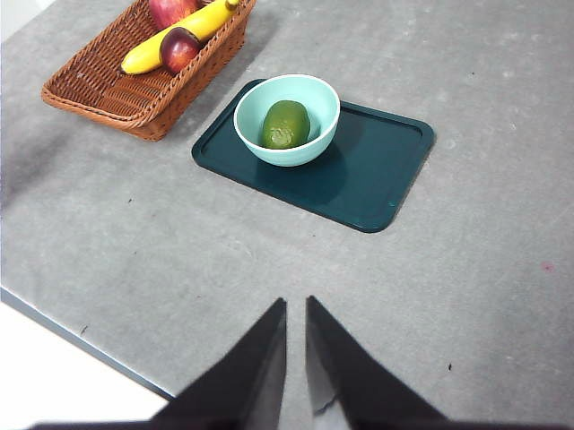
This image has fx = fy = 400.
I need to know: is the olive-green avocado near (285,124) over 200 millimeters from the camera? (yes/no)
Yes
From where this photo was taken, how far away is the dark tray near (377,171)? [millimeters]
About 454 millimeters from the camera.
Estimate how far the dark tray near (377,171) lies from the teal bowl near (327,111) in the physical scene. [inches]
Looks like 3.5 inches.
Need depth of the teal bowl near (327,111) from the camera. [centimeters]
About 46.0 centimeters.
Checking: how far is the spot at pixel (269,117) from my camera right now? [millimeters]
Roughly 463 millimeters from the viewpoint.
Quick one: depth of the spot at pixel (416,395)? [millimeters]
74 millimeters from the camera.
